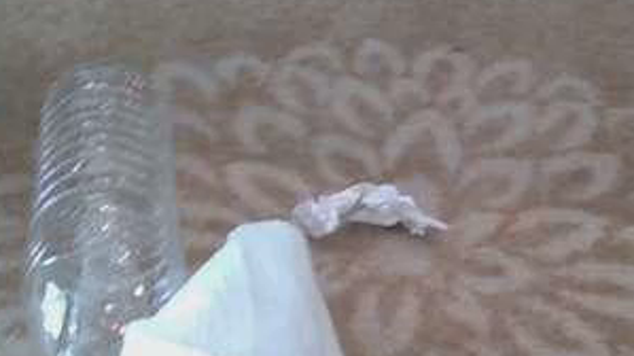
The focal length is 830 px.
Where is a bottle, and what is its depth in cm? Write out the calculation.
Position in the image: (104, 242)
Edge pixels: (28, 240), (179, 240)
Apparent size = 179 - 28 = 151 px
True size ≈ 5.8 cm
Distance = focal length * true size / apparent size = 830 * 5.8 / 151 = 31.9 cm
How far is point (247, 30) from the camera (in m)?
0.571
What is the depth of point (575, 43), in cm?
58.3
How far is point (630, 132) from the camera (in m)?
0.499
